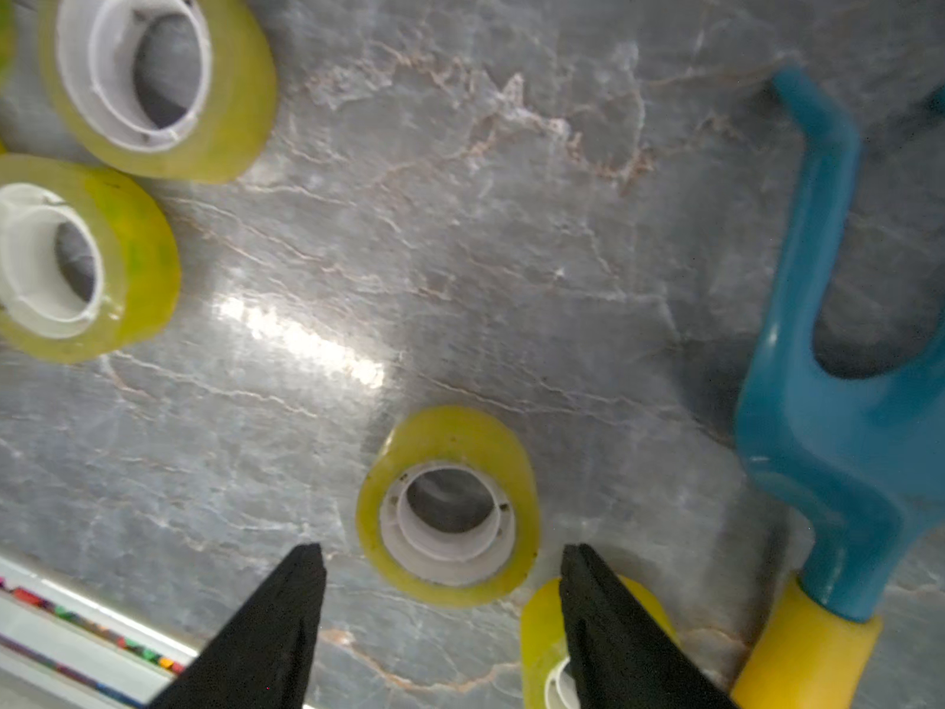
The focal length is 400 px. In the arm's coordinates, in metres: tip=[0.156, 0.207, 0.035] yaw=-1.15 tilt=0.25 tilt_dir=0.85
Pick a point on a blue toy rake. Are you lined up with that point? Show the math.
Blue toy rake: at (849, 429)
Spot straight below the gripper: (448, 501)
Offset right in the picture ~ 0.084 m
Offset up in the picture ~ 0.037 m
Picture right, in the arm's axes = (cos(yaw), sin(yaw)) = (cos(-1.15), sin(-1.15)) = (0.408, -0.913)
Picture up, in the arm's axes = (-sin(yaw), cos(yaw)) = (0.913, 0.408)
Move = offset right * picture right + offset up * picture up = 0.084 * (0.408, -0.913) + 0.037 * (0.913, 0.408) = (0.068, -0.062) m
Goal = tip + move = (0.156, 0.207) + (0.068, -0.062) = (0.224, 0.145) m
Distance to move = sqrt(0.068**2 + (-0.062)**2) = 0.092 m
Lined up (within 0.02 m)? 0.092 >= 0.02, so no
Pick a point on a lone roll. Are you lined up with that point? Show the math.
Lone roll: at (447, 504)
Spot straight below the gripper: (448, 501)
Offset right in the picture ~ 0.000 m
Offset up in the picture ~ -0.001 m
Picture right, in the arm's axes = (cos(yaw), sin(yaw)) = (cos(-1.15), sin(-1.15)) = (0.408, -0.913)
Picture up, in the arm's axes = (-sin(yaw), cos(yaw)) = (0.913, 0.408)
Move = offset right * picture right + offset up * picture up = 0.000 * (0.408, -0.913) + (-0.001) * (0.913, 0.408) = (-0.001, 0.000) m
Goal = tip + move = (0.156, 0.207) + (-0.001, 0.000) = (0.155, 0.207) m
Distance to move = sqrt((-0.001)**2 + 0.000**2) = 0.001 m
Lined up (within 0.02 m)? 0.001 < 0.02, so yes
